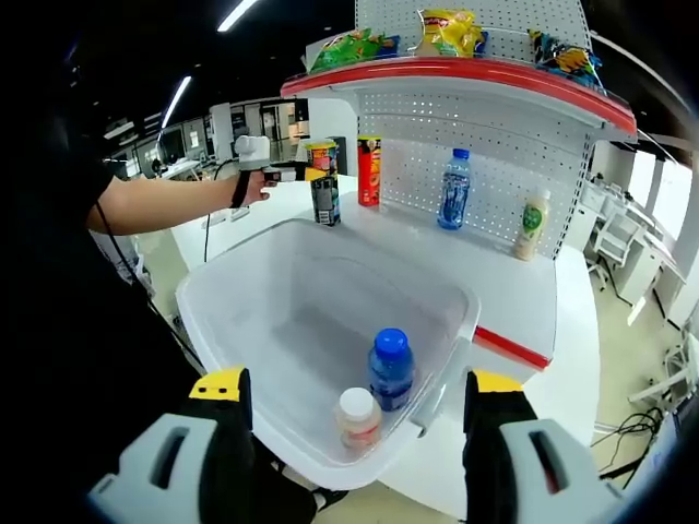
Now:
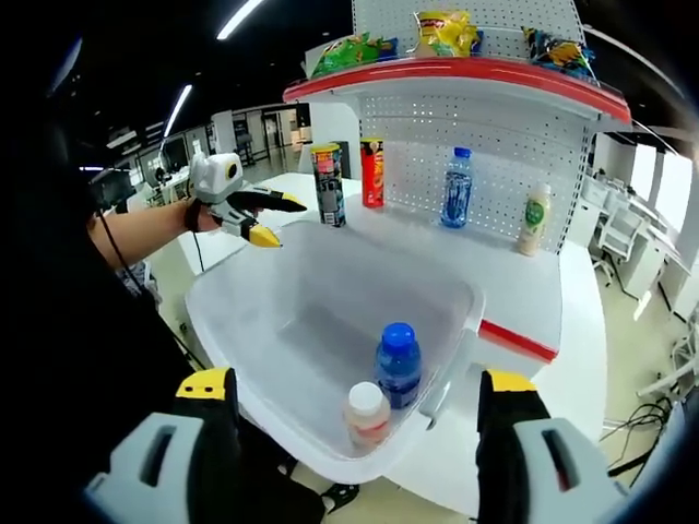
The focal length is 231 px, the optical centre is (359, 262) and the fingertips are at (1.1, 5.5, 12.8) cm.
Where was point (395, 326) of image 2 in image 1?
[388, 331]
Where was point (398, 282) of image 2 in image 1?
[392, 285]
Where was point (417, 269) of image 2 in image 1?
[412, 273]
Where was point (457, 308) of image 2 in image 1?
[451, 314]
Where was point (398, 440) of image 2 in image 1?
[389, 445]
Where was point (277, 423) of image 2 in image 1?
[267, 426]
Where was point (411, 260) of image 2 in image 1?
[406, 263]
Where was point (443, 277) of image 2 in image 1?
[438, 282]
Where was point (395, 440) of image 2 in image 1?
[387, 445]
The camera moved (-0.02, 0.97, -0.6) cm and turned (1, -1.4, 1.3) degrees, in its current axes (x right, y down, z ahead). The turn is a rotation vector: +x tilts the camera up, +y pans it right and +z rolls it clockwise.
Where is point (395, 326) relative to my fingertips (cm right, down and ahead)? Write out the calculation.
In image 1: (388, 331)
Lens distortion: small
Without the rotation = (388, 331) rotated by (-1, 1.4, -1.3) degrees = (396, 335)
Shift in y = 335 - 326 = 9 px, too small to triangulate
Depth ≈ 27.2 cm
Right of the camera ≈ 4.4 cm
Down from the camera ≈ 7.8 cm
From the fingertips = (right, down, depth) - fingertips = (4.4, 7.8, 27.2) - (1.1, 5.5, 12.8) = (3.3, 2.3, 14.4) cm
If I closed now, would that point be between the fingertips? no
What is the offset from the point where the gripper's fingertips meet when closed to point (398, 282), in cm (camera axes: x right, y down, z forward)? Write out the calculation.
In image 1: (392, 285)
Lens distortion: small
Without the rotation = (392, 285) rotated by (-1, 1.4, -1.3) degrees = (398, 288)
Shift in y = 288 - 282 = 6 px, too small to triangulate
Depth ≈ 38.5 cm
Right of the camera = (x - centre x) · depth / focal length = (398 - 359) · 38.5 / 231 = 6.5 cm
Down from the camera = (y - centre y) · depth / focal length = (282 - 262) · 38.5 / 231 = 3.3 cm
From the fingertips = (right, down, depth) - fingertips = (6.5, 3.3, 38.5) - (1.1, 5.5, 12.8) = (5.4, -2.2, 25.7) cm
If I closed now, would that point be between the fingertips? no
